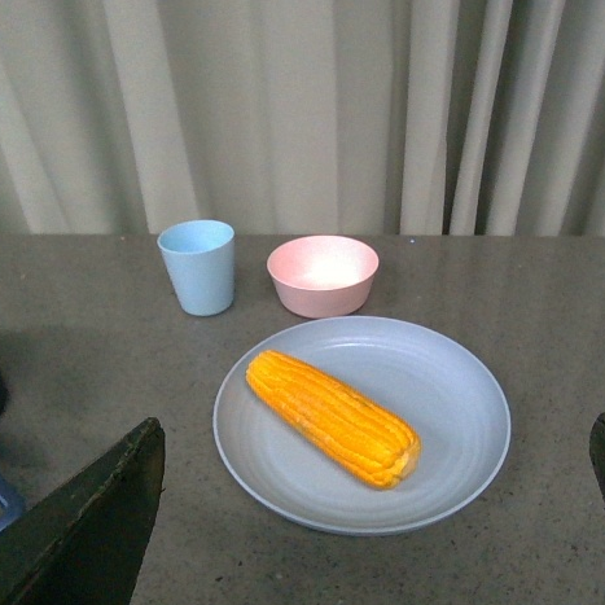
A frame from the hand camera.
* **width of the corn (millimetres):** 49
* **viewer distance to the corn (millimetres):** 360
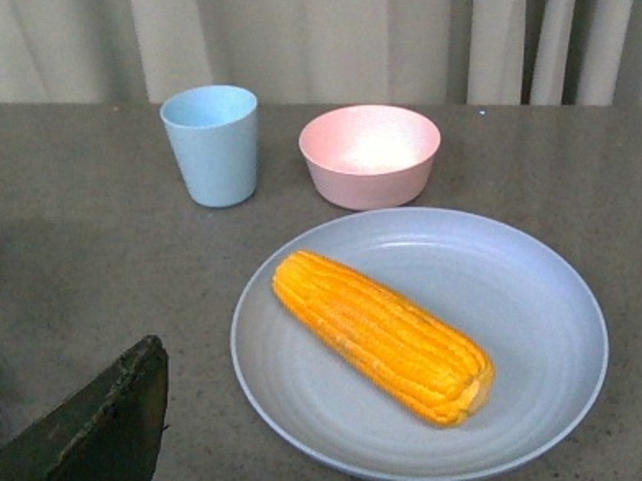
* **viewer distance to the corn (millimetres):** 362
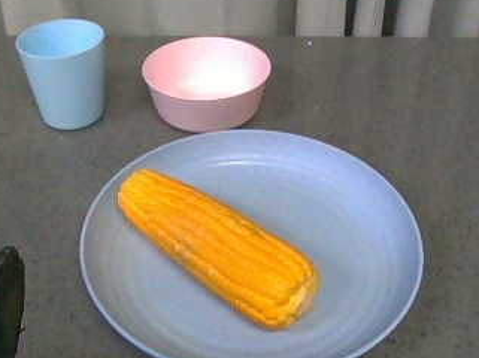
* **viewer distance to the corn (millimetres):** 350
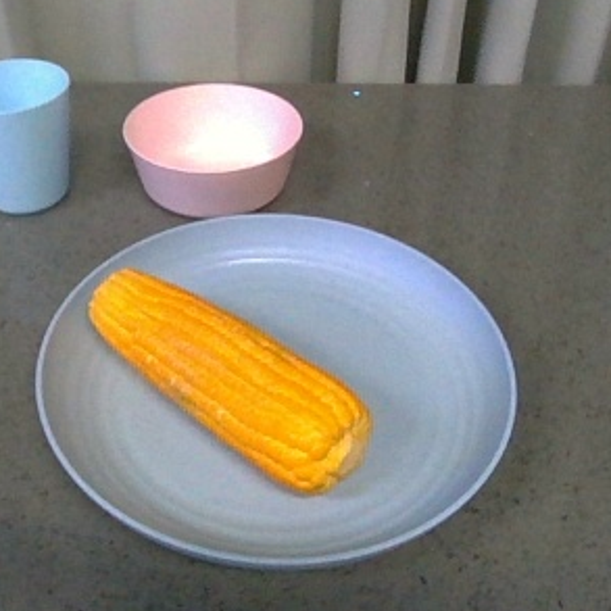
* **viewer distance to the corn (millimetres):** 350
